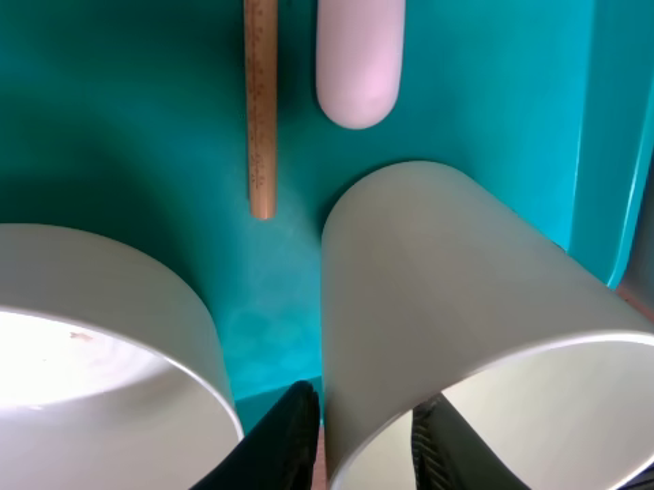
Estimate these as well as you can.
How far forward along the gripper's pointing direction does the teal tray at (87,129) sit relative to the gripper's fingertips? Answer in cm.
roughly 4.3 centimetres
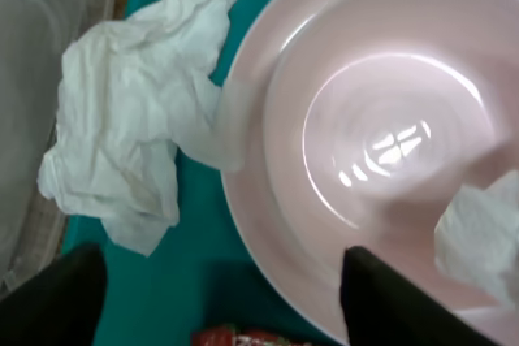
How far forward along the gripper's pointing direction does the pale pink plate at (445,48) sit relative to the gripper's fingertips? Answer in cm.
roughly 11.2 centimetres
